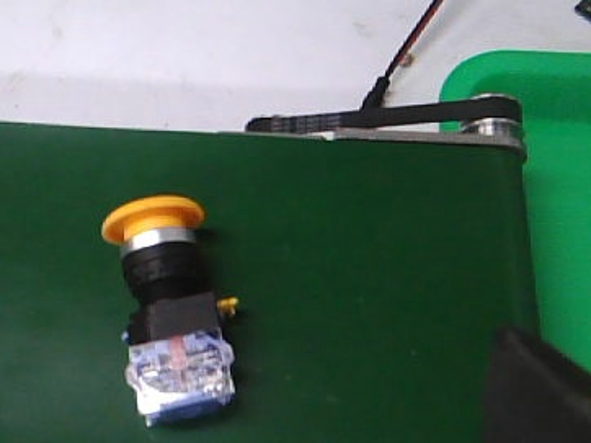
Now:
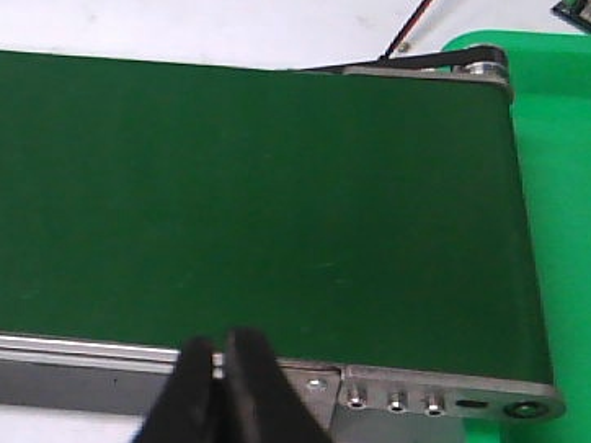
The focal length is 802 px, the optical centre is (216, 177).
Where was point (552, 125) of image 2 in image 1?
[572, 158]
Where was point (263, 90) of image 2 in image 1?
[243, 161]
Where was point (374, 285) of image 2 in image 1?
[366, 414]
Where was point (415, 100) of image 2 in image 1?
[416, 170]
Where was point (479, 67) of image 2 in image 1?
[489, 125]
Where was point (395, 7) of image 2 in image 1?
[398, 9]
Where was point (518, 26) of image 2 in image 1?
[536, 37]
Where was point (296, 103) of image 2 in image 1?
[280, 177]
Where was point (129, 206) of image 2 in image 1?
[93, 318]
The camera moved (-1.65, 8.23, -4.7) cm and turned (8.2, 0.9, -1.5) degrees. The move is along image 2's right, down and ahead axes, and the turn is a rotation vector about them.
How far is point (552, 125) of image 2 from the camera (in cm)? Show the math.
Same point in image 1: (572, 158)
Lens distortion: small
Without the rotation = (572, 158) rotated by (-8.2, -0.9, 1.5) degrees = (559, 282)
Disparity in y = 282 − 125 = 157 px
Pixels from centre = 282 − 177 = 105 px
Depth = (focal length × move down − pixels from centre × move ahead) ÷ disparity = (802 × 8.23 − 105 × (-4.7)) ÷ 157 = (6600.46 − (-493.5)) ÷ 157 = 7093.96 ÷ 157 = 45.2 cm
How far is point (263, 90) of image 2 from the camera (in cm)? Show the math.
Same point in image 1: (243, 161)
Lens distortion: small
Without the rotation = (243, 161) rotated by (-8.2, -0.9, 1.5) degrees = (229, 277)
Disparity in y = 277 − 90 = 187 px
Pixels from centre = 277 − 177 = 100 px
Depth = (focal length × move down − pixels from centre × move ahead) ÷ disparity = (802 × 8.23 − 100 × (-4.7)) ÷ 187 = (6600.46 − (-470)) ÷ 187 = 7070.46 ÷ 187 = 37.8 cm
